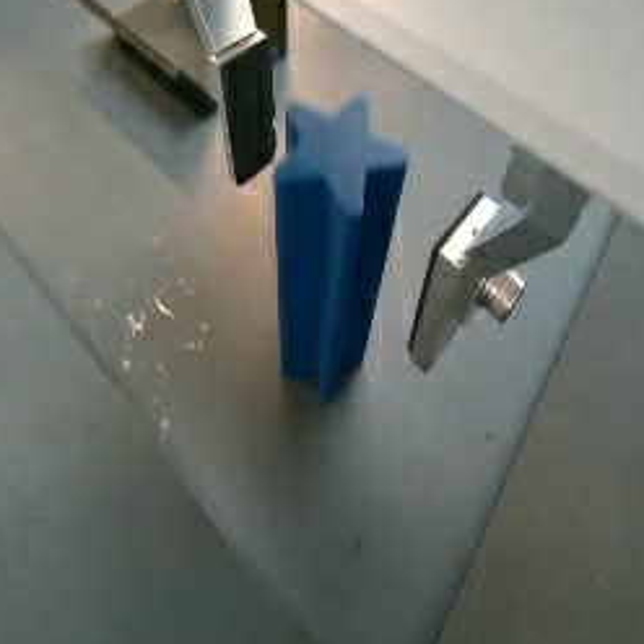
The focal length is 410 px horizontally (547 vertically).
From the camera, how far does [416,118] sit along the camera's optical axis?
29.9 centimetres

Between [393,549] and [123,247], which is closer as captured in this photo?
[393,549]

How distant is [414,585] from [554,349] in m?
0.125

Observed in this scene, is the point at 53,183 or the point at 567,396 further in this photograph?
the point at 53,183

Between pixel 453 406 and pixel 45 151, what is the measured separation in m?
0.282

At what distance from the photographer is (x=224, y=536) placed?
17.4cm

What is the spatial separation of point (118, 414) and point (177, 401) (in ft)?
0.095

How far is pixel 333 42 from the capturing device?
1.092ft

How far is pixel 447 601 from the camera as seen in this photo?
0.556 ft

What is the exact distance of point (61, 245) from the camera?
0.761 feet

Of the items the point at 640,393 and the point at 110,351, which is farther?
the point at 110,351

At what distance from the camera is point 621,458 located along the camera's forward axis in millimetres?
158

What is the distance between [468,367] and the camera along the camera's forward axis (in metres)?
0.215

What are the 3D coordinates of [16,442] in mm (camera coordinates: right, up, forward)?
(-108, -32, 140)

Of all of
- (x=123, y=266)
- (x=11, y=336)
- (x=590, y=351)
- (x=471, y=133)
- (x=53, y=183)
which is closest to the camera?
(x=11, y=336)

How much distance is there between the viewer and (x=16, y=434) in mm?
142

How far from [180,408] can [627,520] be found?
184mm

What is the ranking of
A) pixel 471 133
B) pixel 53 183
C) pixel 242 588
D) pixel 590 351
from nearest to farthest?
1. pixel 242 588
2. pixel 590 351
3. pixel 53 183
4. pixel 471 133

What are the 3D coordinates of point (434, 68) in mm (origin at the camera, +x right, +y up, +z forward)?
(21, 35, 75)

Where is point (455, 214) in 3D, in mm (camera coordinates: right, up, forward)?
(85, 52, 260)

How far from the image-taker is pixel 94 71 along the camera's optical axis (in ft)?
0.988

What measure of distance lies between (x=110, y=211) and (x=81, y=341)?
0.070 metres

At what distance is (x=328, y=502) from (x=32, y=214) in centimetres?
21.9
